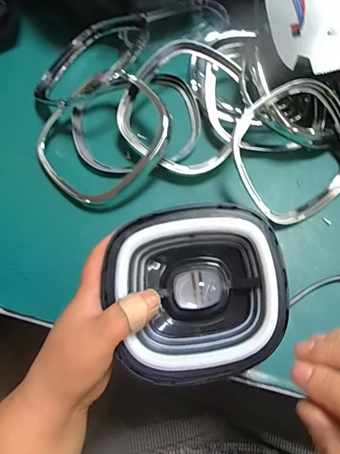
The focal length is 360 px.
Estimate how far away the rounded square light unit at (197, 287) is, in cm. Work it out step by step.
Edge pixels: (101, 295), (288, 295)
Physical size ≈ 15.6 cm
Apparent size = 288 - 101 = 187 px
Distance = focal length × physical size / apparent size = 360 × 15.6 / 187 = 30.0 cm
